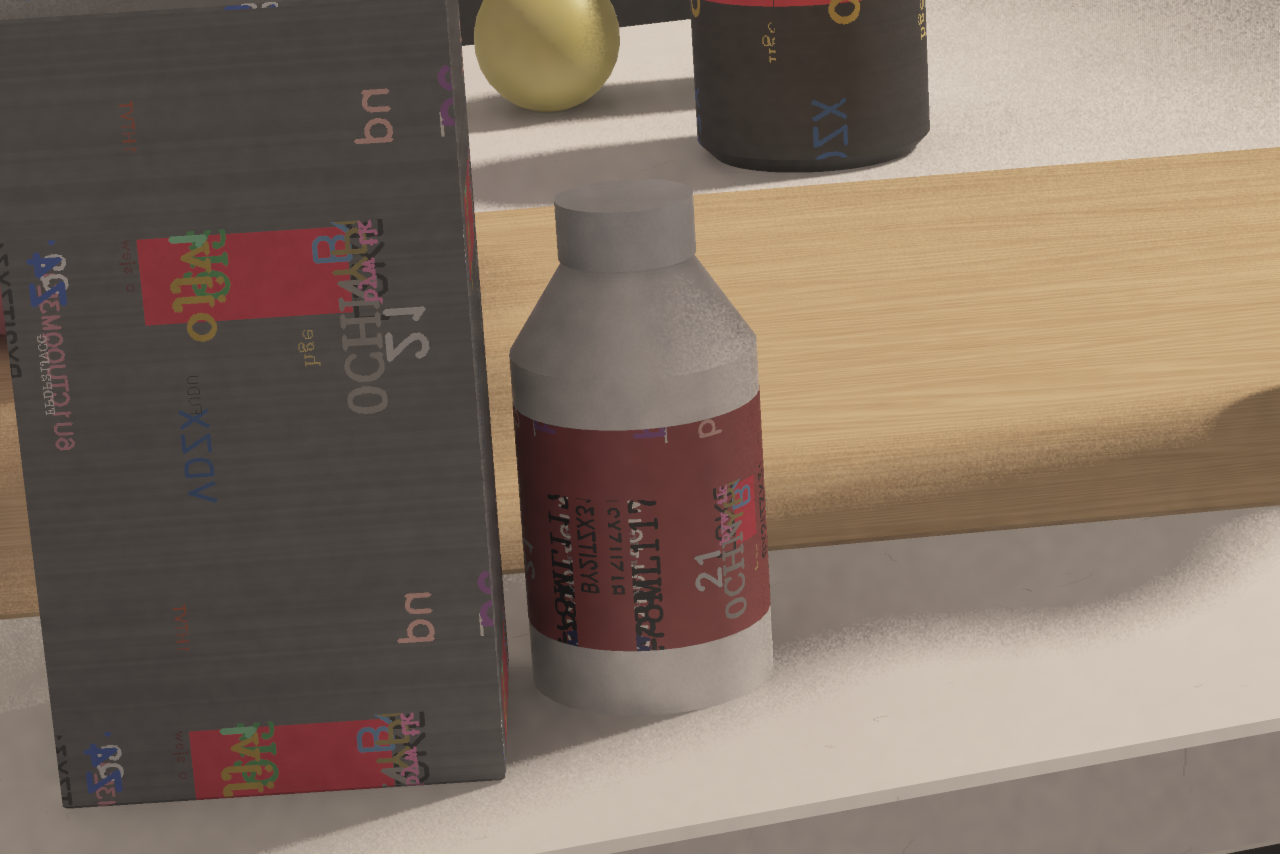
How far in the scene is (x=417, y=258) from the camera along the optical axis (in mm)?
687

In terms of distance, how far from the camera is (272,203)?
68.3cm

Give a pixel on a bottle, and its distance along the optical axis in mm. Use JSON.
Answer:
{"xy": [640, 465], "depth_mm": 734}

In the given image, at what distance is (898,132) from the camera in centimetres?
122.5

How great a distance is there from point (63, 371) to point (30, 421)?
13 mm

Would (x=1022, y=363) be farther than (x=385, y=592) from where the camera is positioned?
Yes

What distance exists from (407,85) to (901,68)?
0.564 m

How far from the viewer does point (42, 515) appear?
70.1 centimetres

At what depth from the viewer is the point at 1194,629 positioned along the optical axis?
78.1 centimetres

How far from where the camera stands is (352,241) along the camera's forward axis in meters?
0.686

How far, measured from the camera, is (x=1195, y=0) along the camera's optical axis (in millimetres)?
1484

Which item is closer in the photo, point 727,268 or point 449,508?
point 449,508

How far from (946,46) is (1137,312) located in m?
0.416

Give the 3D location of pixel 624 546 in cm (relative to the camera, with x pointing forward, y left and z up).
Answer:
(74.0, 0.3, -2.6)

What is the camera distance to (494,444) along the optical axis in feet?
3.082

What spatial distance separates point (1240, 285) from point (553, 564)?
0.365 metres

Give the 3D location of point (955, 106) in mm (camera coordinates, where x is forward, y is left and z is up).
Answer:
(1313, -120, 122)

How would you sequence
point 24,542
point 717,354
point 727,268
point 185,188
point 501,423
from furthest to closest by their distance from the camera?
point 727,268, point 501,423, point 24,542, point 717,354, point 185,188
